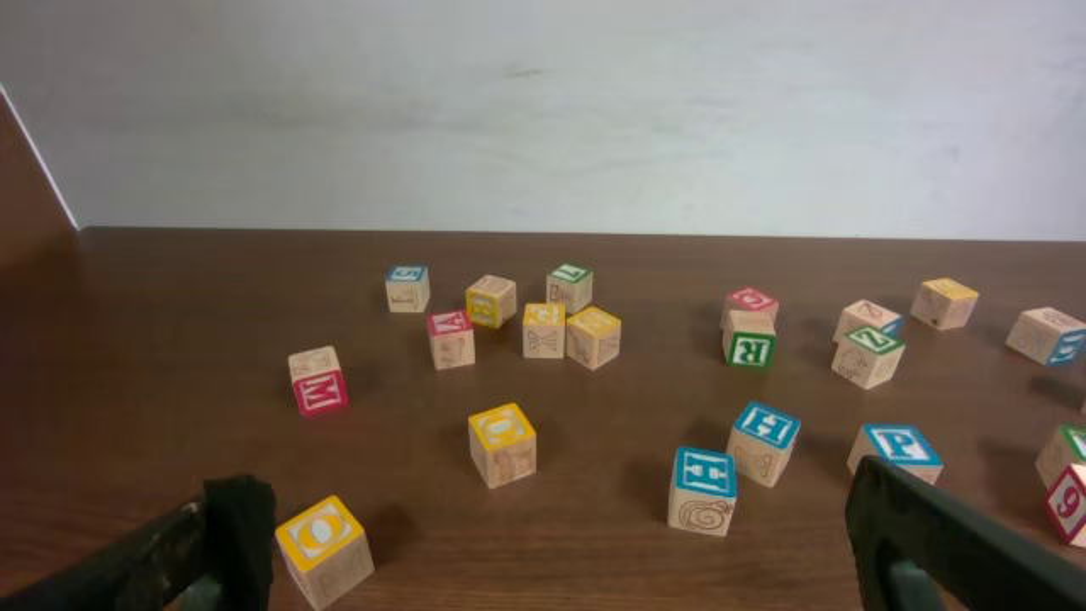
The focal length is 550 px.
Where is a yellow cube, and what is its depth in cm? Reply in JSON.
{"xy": [499, 426], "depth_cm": 31.0}
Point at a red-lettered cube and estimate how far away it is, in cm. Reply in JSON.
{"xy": [318, 382], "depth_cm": 35.4}
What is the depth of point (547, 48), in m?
0.528
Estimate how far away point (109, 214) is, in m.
0.629
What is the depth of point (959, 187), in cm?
58.4
